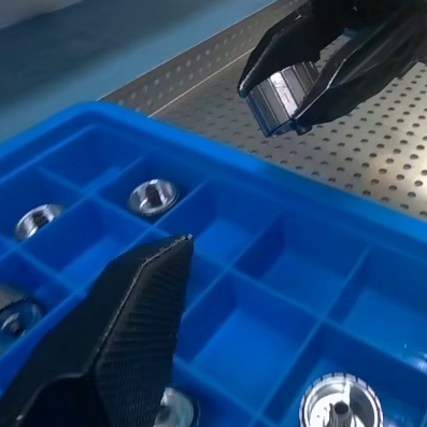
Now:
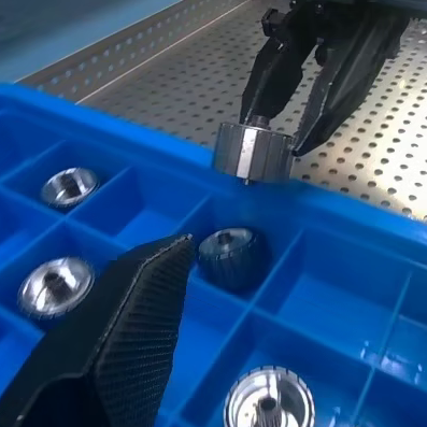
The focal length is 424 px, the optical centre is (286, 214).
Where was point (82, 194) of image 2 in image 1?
[163, 204]
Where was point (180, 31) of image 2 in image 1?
[243, 46]
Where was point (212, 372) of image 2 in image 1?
[289, 376]
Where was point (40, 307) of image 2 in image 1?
hidden
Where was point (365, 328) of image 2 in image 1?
[426, 342]
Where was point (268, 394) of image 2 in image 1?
[341, 399]
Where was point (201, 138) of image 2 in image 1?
[266, 152]
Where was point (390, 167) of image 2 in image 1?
out of view
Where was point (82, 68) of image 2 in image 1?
[157, 83]
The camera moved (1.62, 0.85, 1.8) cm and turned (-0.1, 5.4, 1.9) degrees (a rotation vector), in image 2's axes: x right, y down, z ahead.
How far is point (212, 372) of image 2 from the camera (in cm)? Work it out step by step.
In image 1: (289, 376)
Lens distortion: small
Corrected for the turn = (289, 376) rotated by (0.1, -5.4, -1.9) degrees = (254, 376)
Parallax in x = 254 - 212 = 42 px
Pixels from centre = 254 - 286 = -32 px
Depth = (focal length * move right - pixels from centre * move ahead) / parallax = (424 * 1.62 - (-32) * 1.8) / 42 = (686.88 - (-57.6)) / 42 = 744.48 / 42 = 17.7 cm
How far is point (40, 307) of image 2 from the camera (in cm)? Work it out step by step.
In image 1: hidden, so can't triangulate
Depth by eye ~ 19.9 cm
